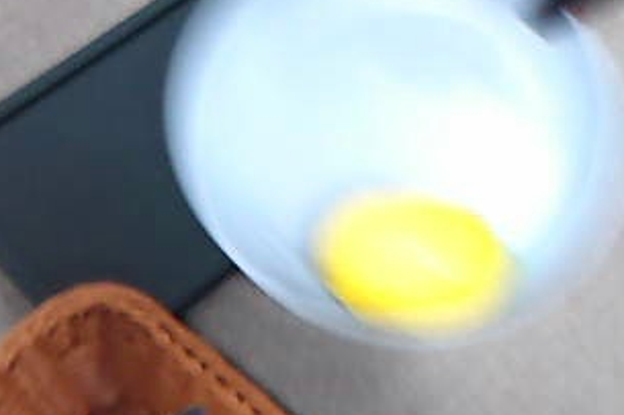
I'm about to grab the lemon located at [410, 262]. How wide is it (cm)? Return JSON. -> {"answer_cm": 5.0}
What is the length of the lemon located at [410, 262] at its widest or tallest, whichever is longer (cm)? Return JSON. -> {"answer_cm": 7.3}
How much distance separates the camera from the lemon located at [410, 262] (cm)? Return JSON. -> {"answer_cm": 32.5}
